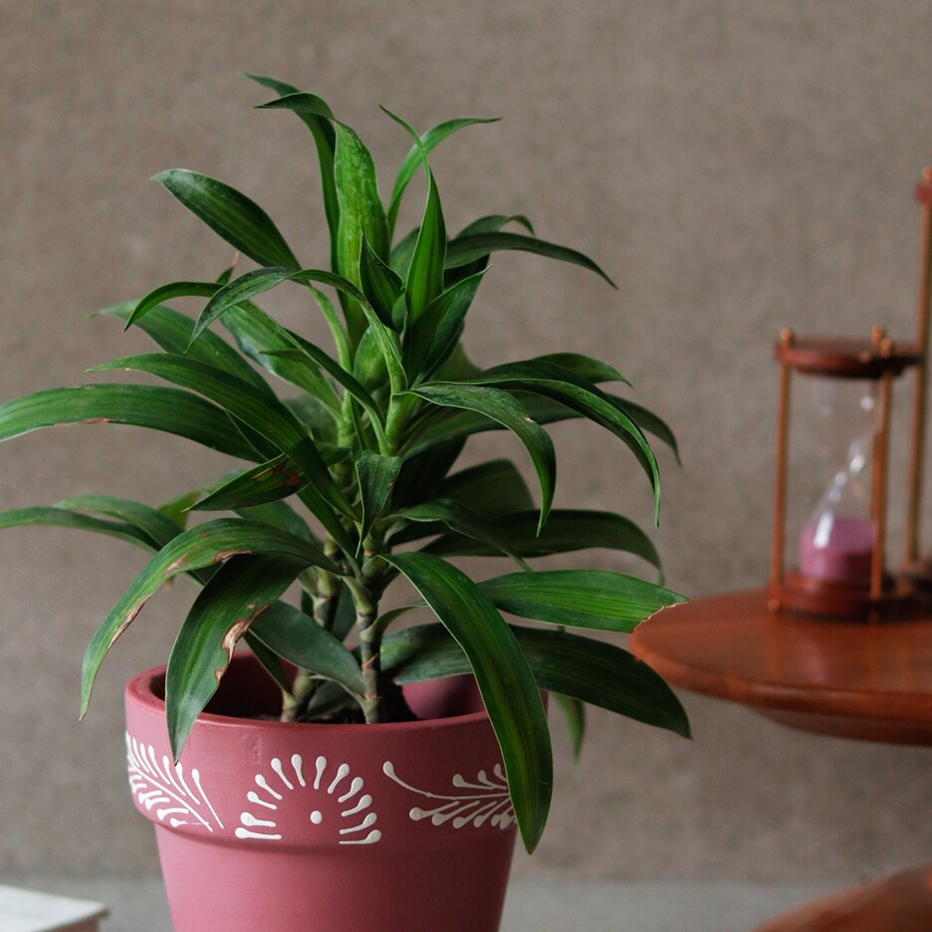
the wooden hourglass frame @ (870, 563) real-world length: 11.0 centimeters.
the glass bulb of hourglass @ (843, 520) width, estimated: 2.5 centimeters.
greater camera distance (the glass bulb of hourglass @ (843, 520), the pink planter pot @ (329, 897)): The glass bulb of hourglass.
